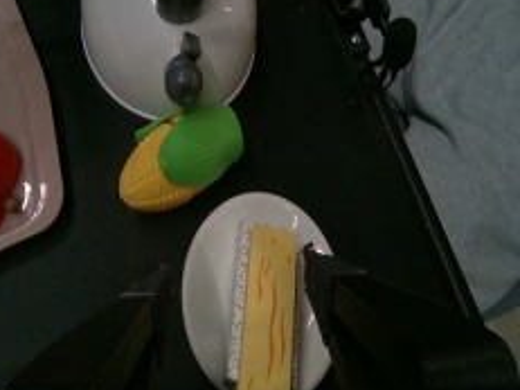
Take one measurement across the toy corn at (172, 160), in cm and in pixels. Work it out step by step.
Real size ~ 7.0 cm
Endpoints: (121, 186), (240, 127)
Size in pixels = sqrt((240 - 121)**2 + (186 - 127)**2) = 133 px
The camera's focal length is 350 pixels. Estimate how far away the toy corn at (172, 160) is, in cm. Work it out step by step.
Distance from the camera = focal length * real size / size in pixels = 350 * 7.0 / 133 = 18.4 cm
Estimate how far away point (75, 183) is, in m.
0.21
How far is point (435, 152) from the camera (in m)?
0.33
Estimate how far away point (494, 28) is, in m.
0.36
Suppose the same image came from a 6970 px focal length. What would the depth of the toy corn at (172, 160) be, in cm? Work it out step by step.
Distance from the camera = focal length * real size / size in pixels = 6970 * 7.0 / 133 = 366.8 cm
